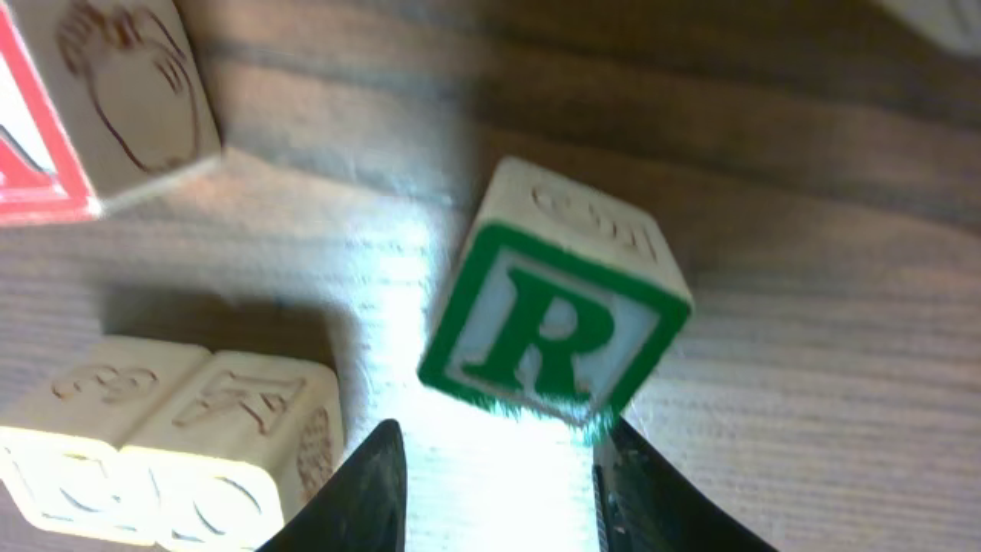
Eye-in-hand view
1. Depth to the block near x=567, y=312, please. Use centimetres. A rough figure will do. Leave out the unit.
7
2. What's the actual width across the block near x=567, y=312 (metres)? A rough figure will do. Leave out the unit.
0.03
